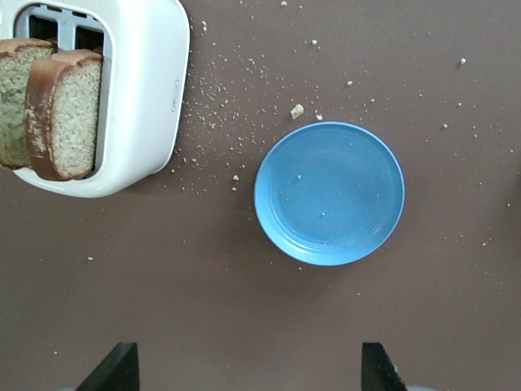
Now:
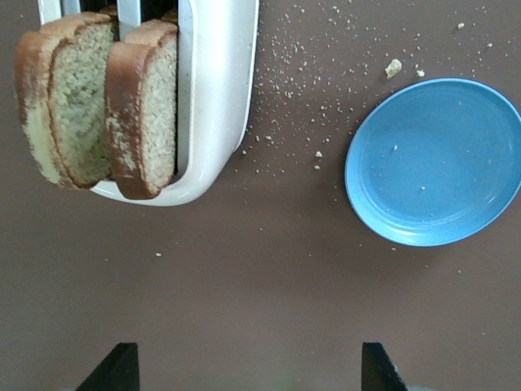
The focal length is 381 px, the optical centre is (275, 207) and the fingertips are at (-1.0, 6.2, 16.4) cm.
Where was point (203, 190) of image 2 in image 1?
[117, 187]
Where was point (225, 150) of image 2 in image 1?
[146, 160]
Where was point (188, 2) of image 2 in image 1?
[110, 39]
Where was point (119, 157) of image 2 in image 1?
[33, 140]
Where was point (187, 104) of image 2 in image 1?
[105, 114]
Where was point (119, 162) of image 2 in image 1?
[33, 144]
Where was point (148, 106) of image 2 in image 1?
[62, 106]
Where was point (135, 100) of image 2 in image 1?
[48, 98]
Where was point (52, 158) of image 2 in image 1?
out of view
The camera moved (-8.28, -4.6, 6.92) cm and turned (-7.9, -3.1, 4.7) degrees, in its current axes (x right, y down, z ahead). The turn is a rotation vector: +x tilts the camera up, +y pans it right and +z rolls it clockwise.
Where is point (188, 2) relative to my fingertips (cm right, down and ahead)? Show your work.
Same point in image 1: (110, 39)
Lens distortion: small
Corrected for the turn = (110, 39) rotated by (7.9, 3.1, -4.7) degrees = (107, -9)
Parallax in x = 107 - 188 = -81 px
Pixels from centre = 107 - 275 = -168 px
Depth = (focal length · move right - pixels from centre · move ahead) / parallax = (381 · (-8.28) - (-168) · 6.92) / (-81) = (-3154.68 - (-1162.56)) / (-81) = -1992.12 / (-81) = 24.6 cm
Right of the camera ≈ -5.7 cm
Down from the camera ≈ -13.4 cm
From the fingertips = (right, down, depth) - fingertips = (-5.7, -13.4, 24.6) - (-1.0, 6.2, 16.4) = (-4.7, -19.6, 8.2) cm
Is that point where the fingertips would close? no
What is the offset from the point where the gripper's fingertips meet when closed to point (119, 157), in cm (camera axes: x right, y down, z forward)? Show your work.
Same point in image 1: (33, 140)
Lens distortion: small
Corrected for the turn = (33, 140) rotated by (7.9, 3.1, -4.7) degrees = (48, 107)
Parallax in x = 48 - 119 = -71 px
Pixels from centre = 48 - 275 = -227 px
Depth = (focal length · move right - pixels from centre · move ahead) / parallax = (381 · (-8.28) - (-227) · 6.92) / (-71) = (-3154.68 - (-1570.84)) / (-71) = -1583.84 / (-71) = 22.3 cm
Right of the camera = (x - centre x) · depth / focal length = (119 - 275) · 22.3 / 381 = -9.1 cm
Down from the camera = (y - centre y) · depth / focal length = (157 - 207) · 22.3 / 381 = -2.9 cm
From the fingertips = (right, down, depth) - fingertips = (-9.1, -2.9, 22.3) - (-1.0, 6.2, 16.4) = (-8.1, -9.1, 5.9) cm
Is that point where the fingertips would close? no
